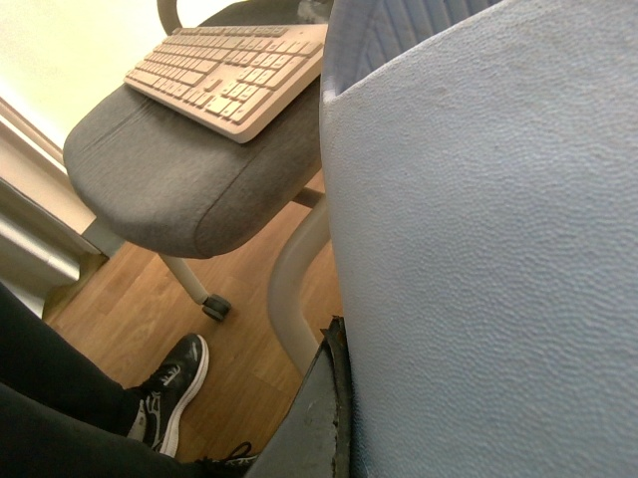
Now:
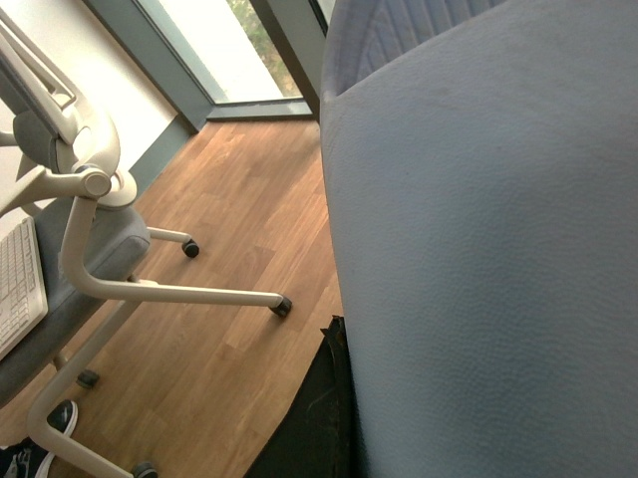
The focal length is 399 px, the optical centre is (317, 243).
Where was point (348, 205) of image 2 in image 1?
moved
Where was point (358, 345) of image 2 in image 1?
on the gripper
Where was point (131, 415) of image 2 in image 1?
hidden
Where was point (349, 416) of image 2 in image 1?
on the gripper
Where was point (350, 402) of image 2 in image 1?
on the gripper
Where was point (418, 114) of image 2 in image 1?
moved
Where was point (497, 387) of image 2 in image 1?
moved
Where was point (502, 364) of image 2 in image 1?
moved
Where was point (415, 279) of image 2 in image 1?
moved
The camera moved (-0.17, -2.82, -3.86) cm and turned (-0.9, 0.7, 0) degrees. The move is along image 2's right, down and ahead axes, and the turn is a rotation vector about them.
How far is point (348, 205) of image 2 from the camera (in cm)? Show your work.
Same point in image 1: it moved, so can't triangulate
Estimated depth ≈ 7.6 cm
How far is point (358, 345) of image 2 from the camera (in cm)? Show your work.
Same point in image 1: it moves with the camera, so can't triangulate
Estimated depth ≈ 7.5 cm
